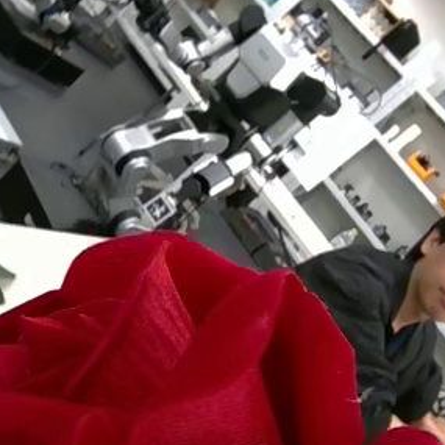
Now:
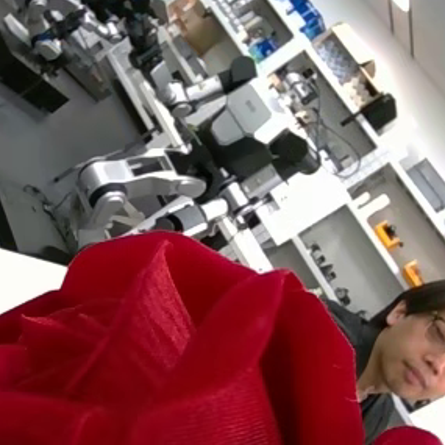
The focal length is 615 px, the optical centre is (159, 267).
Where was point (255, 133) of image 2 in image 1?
[271, 82]
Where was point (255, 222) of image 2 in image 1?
[283, 170]
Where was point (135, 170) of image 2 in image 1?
[156, 135]
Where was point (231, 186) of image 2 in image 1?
[254, 138]
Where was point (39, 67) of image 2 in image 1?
[50, 43]
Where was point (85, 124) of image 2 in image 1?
[103, 92]
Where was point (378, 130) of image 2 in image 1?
[402, 59]
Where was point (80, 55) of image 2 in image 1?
[89, 24]
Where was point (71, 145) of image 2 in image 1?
[92, 116]
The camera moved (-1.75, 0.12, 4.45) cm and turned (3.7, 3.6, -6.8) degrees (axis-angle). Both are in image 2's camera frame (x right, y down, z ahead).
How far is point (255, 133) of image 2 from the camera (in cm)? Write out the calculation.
Same point in image 1: (271, 82)
Lens distortion: small
With the camera's turn undone = (271, 82) rotated by (-3.7, -3.6, 6.8) degrees = (248, 138)
Parallax in x = 248 - 255 = -7 px, too small to triangulate
Depth by eye ~ 218.6 cm
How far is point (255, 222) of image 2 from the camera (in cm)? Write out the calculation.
Same point in image 1: (283, 170)
Lens distortion: small
With the camera's turn undone = (283, 170) rotated by (-3.7, -3.6, 6.8) degrees = (251, 224)
Parallax in x = 251 - 255 = -4 px, too small to triangulate
Depth by eye ~ 337.0 cm
